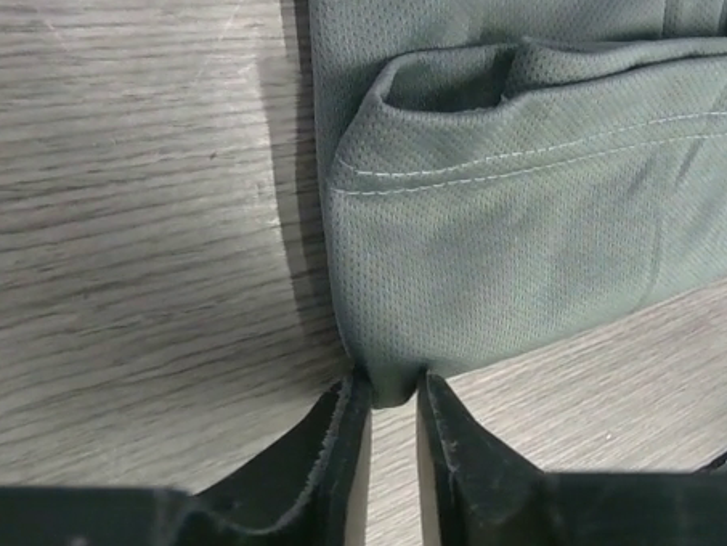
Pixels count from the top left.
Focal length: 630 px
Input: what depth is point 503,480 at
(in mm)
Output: The z-distance from the camera to point 503,480 is 80 millimetres.
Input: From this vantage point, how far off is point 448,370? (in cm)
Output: The distance from the camera to point 448,370 is 15.5 centimetres.
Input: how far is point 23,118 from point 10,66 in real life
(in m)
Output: The Euclidean distance from point 10,66 to point 23,118 measures 0.007 metres.
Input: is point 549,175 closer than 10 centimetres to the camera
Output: Nope.
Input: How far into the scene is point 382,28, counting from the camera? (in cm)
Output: The depth of point 382,28 is 12.2 centimetres.
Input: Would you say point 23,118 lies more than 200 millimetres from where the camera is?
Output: Nope.
